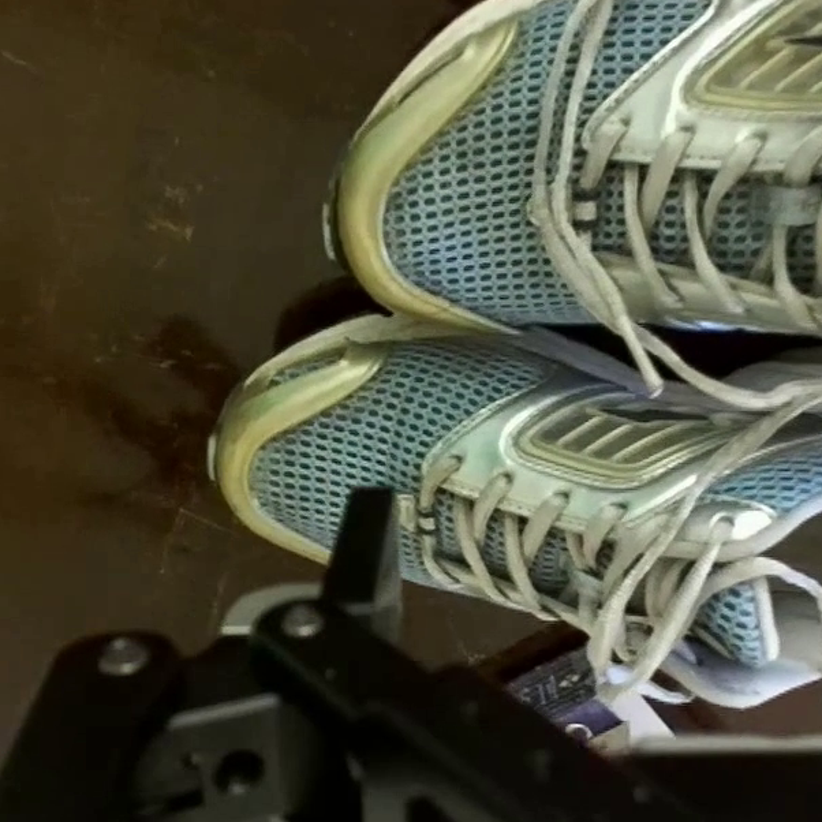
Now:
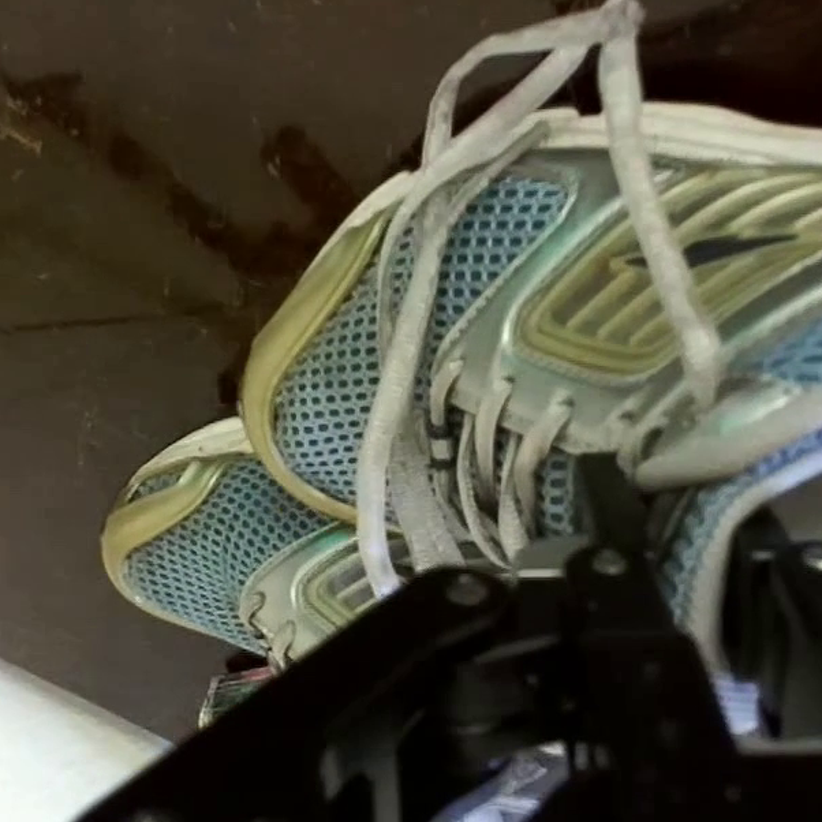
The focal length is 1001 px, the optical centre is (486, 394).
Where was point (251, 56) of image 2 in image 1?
hidden
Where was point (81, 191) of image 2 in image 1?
[225, 274]
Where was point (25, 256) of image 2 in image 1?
[146, 349]
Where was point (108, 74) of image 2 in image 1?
[280, 157]
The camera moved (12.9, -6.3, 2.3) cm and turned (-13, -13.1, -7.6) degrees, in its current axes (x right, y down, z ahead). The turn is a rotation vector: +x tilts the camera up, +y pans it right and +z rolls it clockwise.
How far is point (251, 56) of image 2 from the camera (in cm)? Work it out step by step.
Match in image 1: hidden, so can't triangulate
Depth by eye ~ 26.7 cm
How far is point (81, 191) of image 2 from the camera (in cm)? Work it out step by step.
Match in image 1: (225, 274)
Lens distortion: small
With the camera's turn undone = (225, 274) rotated by (13, 13.1, 7.6) degrees = (486, 21)
Parallax in x = 486 - 81 = 405 px
Pixels from centre = 486 - 486 = 0 px
Depth = (focal length * move right - pixels from centre * move ahead) / parallax = (1001 * 12.9 - 0 * 2.3) / 405 = (12912.9 - 0) / 405 = 12912.9 / 405 = 31.9 cm
